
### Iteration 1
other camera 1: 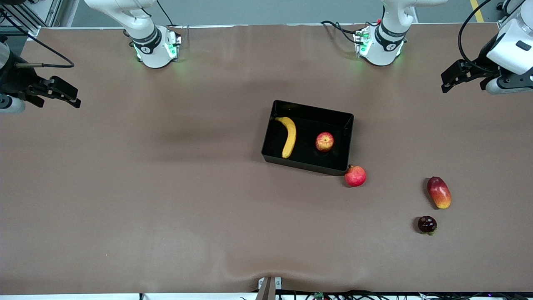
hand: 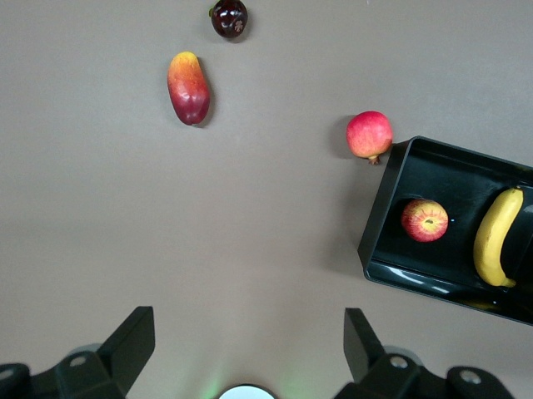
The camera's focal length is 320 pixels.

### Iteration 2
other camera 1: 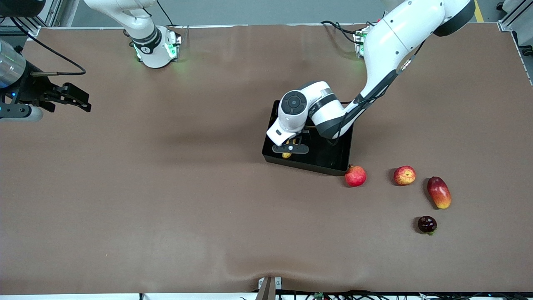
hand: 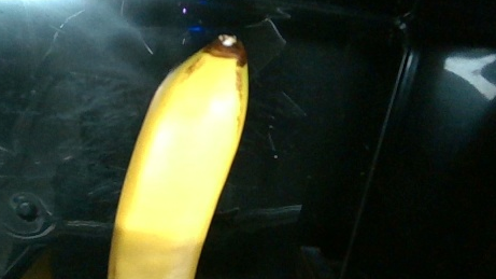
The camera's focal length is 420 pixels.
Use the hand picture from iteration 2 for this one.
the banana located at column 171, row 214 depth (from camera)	5.7 inches.
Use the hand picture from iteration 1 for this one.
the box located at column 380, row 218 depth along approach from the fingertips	14.4 inches.
